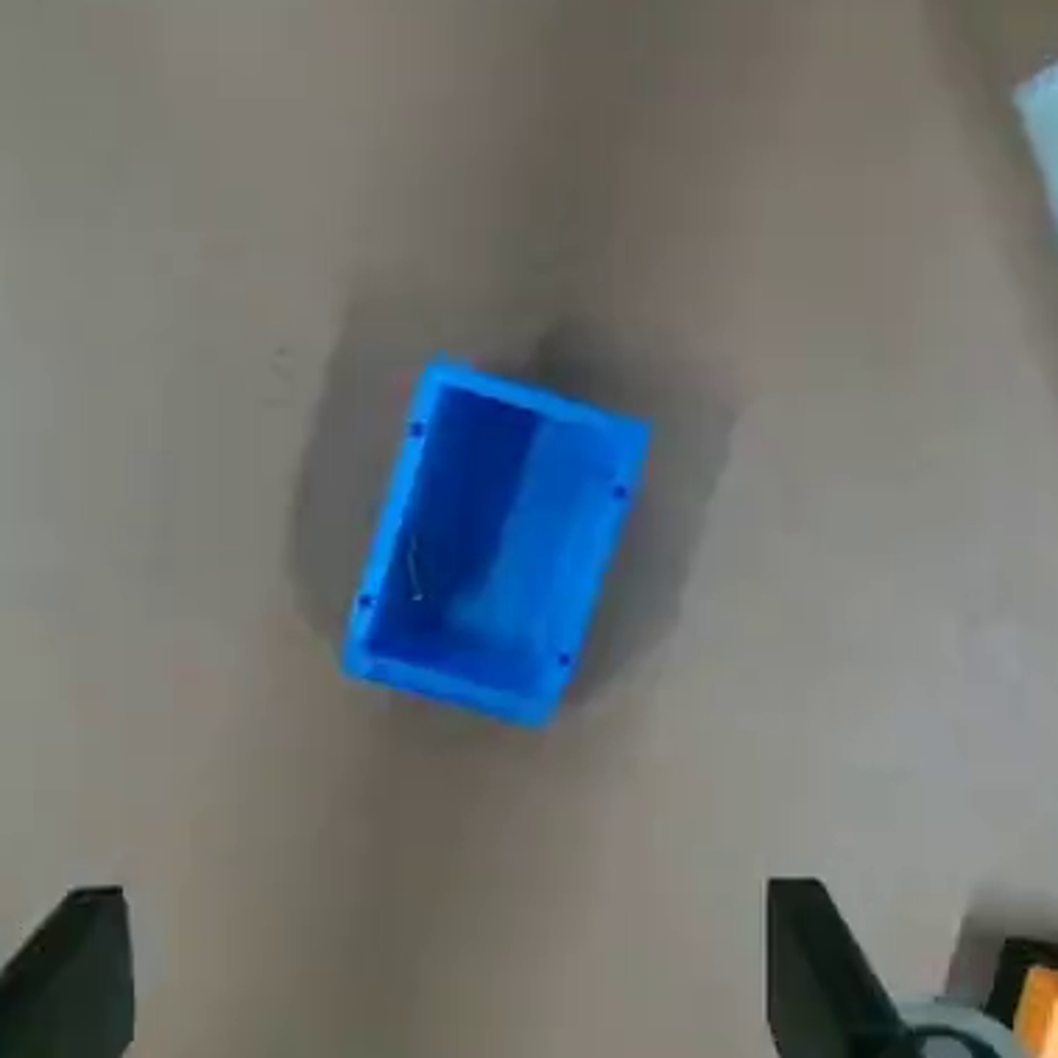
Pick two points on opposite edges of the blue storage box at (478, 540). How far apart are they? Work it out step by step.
Physical size ≈ 11.3 cm
Endpoints: (382, 513), (602, 576)
Size in the image = sqrt((602 - 382)^2 + (576 - 513)^2) = 229 px
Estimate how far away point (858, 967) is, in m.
0.114
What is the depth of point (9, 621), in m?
0.610
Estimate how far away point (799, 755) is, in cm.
63.0
